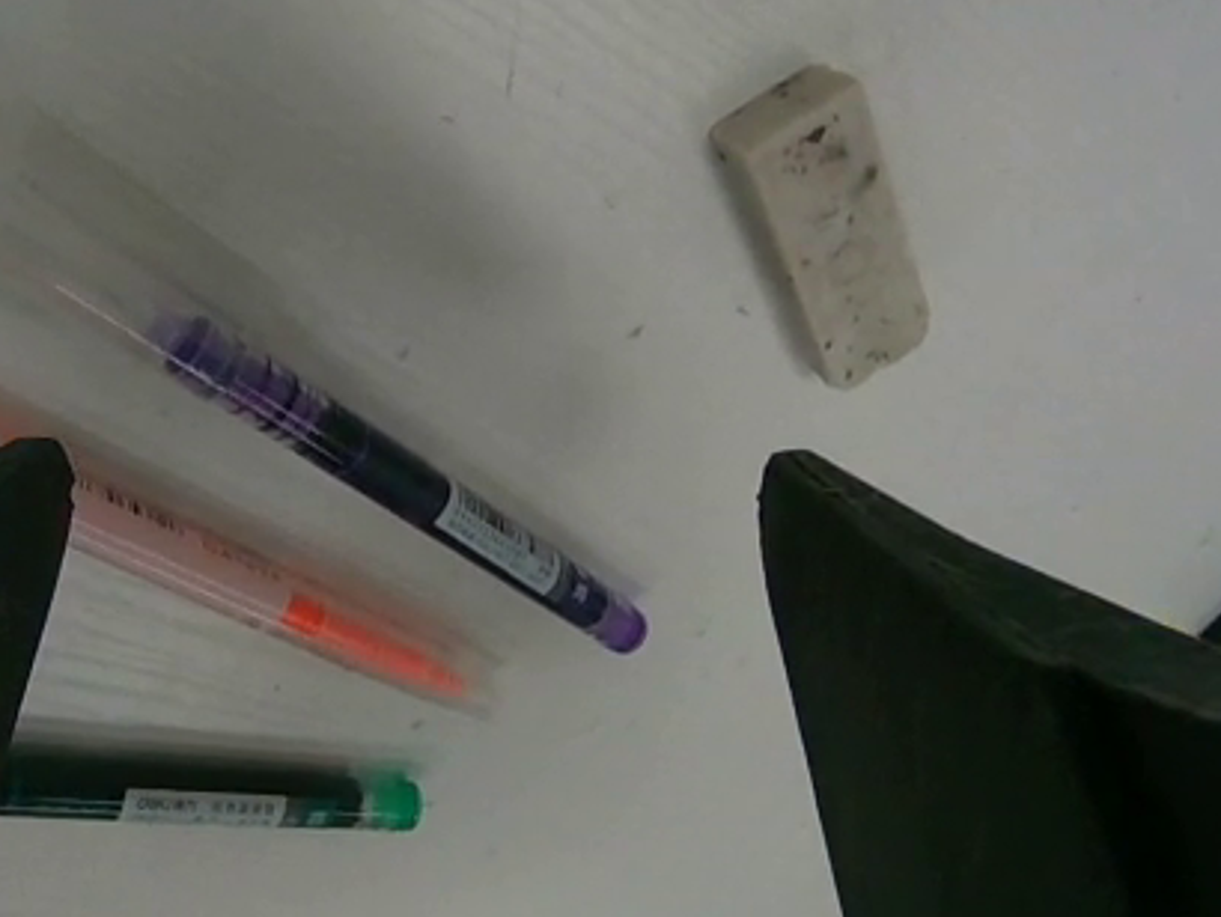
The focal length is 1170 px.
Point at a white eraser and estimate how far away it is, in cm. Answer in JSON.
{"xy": [823, 221], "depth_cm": 17.8}
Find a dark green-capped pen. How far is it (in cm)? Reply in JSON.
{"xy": [209, 802], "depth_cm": 20.4}
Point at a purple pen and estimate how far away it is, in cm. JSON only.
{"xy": [388, 465], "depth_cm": 18.0}
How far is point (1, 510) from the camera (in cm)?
12.8
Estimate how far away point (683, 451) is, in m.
0.207
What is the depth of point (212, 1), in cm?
14.3
